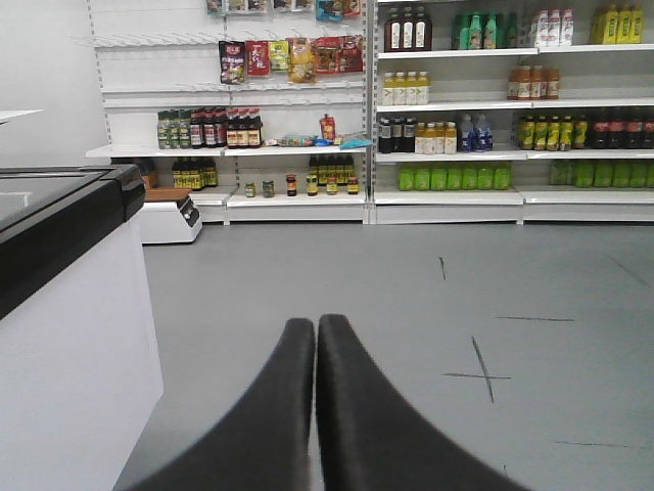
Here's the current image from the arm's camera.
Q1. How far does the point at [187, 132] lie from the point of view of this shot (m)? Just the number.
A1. 3.21

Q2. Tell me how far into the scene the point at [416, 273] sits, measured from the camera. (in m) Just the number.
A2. 2.42

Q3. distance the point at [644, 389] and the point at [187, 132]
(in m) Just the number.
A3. 2.69

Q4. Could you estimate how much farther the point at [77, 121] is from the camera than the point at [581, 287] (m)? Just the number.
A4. 1.30

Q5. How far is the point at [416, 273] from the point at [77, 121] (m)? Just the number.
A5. 2.60

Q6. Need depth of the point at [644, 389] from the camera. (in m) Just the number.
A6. 1.56

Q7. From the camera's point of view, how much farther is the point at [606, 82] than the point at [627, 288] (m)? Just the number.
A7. 0.90

